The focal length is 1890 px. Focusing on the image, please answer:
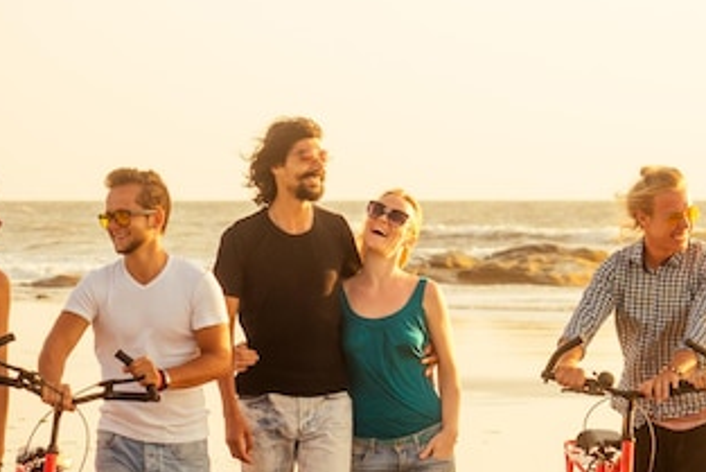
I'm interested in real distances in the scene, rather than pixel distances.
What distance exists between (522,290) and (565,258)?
20.5 feet

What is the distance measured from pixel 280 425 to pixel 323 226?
0.73 m

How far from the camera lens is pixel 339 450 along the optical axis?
6.51 meters

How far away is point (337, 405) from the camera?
6537 millimetres

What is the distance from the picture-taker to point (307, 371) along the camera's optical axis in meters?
6.54

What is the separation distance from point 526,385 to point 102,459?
35.7 ft

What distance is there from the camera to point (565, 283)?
41.2m

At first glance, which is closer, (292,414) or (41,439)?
(292,414)

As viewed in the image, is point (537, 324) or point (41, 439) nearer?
point (41, 439)

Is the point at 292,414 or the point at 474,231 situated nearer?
the point at 292,414

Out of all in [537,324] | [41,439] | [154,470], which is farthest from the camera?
[537,324]

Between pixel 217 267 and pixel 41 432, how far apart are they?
6.80 m

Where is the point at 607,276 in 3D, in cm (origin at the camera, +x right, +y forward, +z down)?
(96, 710, 15)

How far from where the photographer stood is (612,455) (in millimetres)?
6660

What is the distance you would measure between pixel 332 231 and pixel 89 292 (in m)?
0.98

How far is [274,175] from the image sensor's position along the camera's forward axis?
670 cm

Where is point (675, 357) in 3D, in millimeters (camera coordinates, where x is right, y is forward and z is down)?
(1150, 6744, 434)

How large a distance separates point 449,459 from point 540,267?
36.4 metres

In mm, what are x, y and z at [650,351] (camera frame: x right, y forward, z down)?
(1103, 7010, 426)

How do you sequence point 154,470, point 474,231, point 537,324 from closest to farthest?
point 154,470 → point 537,324 → point 474,231

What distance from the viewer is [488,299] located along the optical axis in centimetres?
3483

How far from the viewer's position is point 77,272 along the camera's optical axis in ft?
152

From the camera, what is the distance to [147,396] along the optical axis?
5.85 meters
